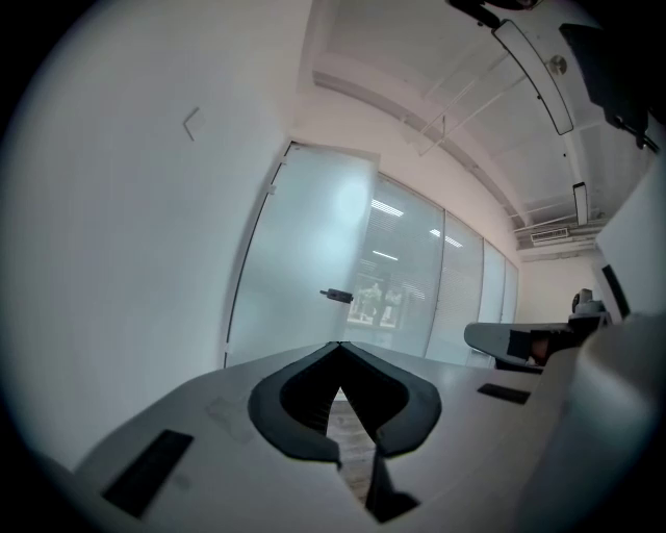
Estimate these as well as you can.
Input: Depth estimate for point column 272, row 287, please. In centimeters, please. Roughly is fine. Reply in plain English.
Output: Point column 272, row 287 has a depth from the camera of 119 centimeters.
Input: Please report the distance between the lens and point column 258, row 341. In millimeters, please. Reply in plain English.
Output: Point column 258, row 341 has a depth from the camera of 1133 millimeters.
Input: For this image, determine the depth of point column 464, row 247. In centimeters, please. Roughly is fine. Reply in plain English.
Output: Point column 464, row 247 appears at a camera distance of 185 centimeters.
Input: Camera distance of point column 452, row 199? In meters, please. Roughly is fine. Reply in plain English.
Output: The range from the camera to point column 452, row 199 is 1.84 meters.
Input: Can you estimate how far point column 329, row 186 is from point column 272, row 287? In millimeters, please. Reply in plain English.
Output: The real-world distance between point column 272, row 287 and point column 329, row 186 is approximately 1014 millimeters.
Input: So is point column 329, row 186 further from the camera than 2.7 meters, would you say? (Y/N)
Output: N
